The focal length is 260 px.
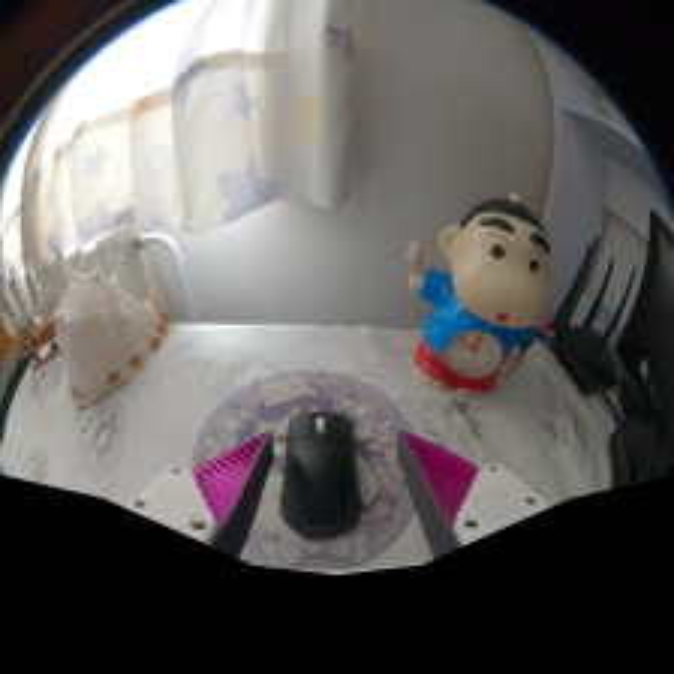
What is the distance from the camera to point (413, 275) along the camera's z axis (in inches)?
10.80

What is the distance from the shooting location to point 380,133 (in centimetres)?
39.0

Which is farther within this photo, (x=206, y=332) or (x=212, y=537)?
(x=206, y=332)

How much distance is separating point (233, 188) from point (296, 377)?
0.313m

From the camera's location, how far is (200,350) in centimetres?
32.0

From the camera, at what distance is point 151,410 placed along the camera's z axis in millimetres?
241

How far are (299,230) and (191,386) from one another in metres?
0.395

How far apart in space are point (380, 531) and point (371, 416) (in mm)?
122

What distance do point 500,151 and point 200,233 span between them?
61.4 centimetres

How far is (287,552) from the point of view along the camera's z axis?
6.22 inches

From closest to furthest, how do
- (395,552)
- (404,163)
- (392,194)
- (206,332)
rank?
(395,552) < (206,332) < (404,163) < (392,194)

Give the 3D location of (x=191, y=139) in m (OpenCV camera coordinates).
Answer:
(-0.219, -0.294, 0.258)

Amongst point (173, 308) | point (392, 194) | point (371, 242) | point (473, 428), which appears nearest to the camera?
point (473, 428)

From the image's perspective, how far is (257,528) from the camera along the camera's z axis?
17.2cm

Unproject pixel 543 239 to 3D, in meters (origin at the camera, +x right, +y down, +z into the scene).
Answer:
(0.181, -0.085, 0.164)

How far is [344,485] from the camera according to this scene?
18.7cm

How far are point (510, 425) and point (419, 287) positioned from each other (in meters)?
0.203

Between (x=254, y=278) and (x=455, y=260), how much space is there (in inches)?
19.72

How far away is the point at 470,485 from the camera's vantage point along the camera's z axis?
85mm

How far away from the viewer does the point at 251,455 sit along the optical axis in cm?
12.0

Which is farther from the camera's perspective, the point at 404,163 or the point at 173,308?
the point at 173,308

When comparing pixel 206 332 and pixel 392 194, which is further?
pixel 392 194

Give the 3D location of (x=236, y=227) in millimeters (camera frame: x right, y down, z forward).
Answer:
(-223, -240, 516)
